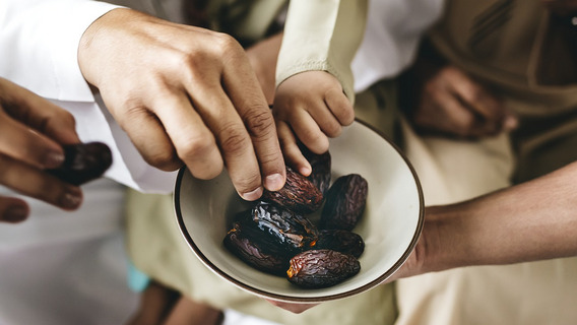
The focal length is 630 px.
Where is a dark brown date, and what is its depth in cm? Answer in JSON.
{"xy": [321, 268], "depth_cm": 38.4}
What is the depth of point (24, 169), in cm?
40.5
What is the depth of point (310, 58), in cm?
45.7
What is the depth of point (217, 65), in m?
0.366
